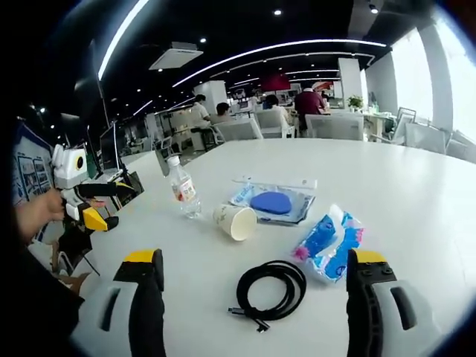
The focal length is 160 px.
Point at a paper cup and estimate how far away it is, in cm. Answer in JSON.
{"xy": [239, 221], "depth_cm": 31.4}
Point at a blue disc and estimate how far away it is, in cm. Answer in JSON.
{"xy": [271, 202], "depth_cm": 40.9}
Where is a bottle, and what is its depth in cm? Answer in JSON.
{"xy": [181, 180], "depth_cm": 37.5}
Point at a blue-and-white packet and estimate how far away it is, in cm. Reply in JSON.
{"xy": [301, 201], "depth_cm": 38.7}
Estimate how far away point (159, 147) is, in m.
4.28
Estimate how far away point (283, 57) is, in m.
3.88
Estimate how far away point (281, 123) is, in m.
2.54
